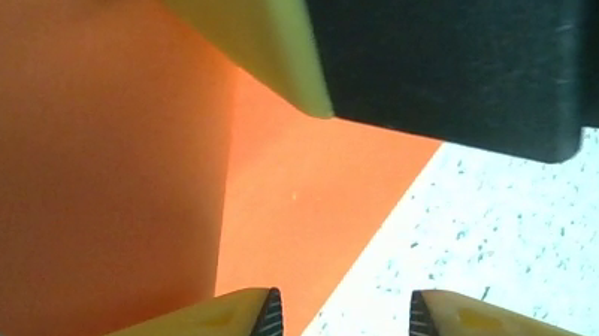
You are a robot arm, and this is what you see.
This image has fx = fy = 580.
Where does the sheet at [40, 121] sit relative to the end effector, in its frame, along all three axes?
left by 5 cm, up by 3 cm, forward by 1 cm
